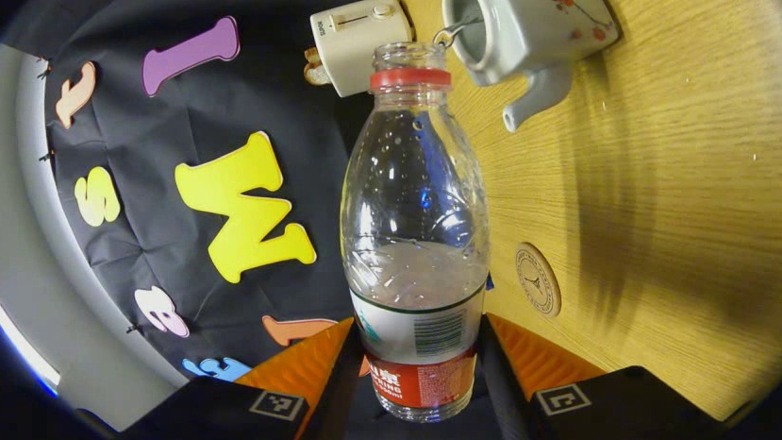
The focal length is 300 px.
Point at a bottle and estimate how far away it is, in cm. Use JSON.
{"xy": [413, 201], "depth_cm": 9.4}
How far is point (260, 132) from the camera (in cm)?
54.1
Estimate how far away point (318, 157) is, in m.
0.562
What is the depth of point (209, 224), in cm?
57.2
